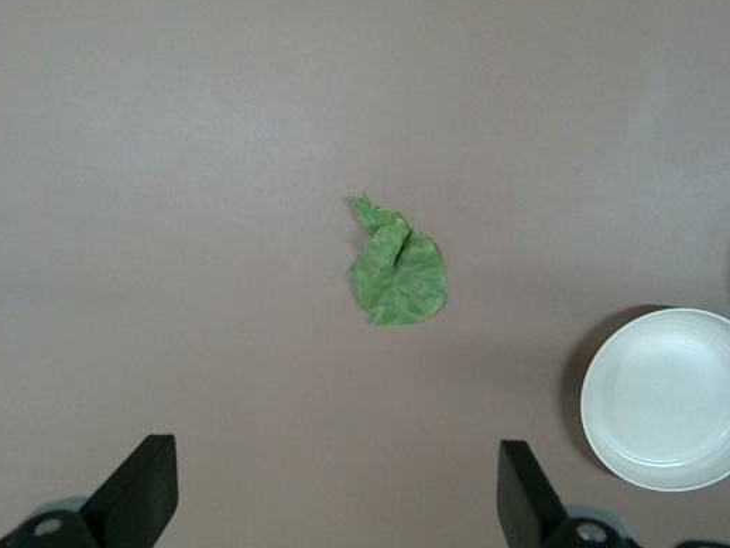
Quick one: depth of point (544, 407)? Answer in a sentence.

I'd estimate 60.1 centimetres.

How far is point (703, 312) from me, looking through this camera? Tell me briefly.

Close to 55.3 centimetres.

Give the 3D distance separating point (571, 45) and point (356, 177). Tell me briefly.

Estimated: 25.9 centimetres.

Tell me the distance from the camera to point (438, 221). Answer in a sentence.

I'd say 58.2 centimetres.

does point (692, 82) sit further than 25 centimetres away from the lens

Yes

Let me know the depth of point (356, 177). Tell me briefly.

Approximately 58.0 centimetres.

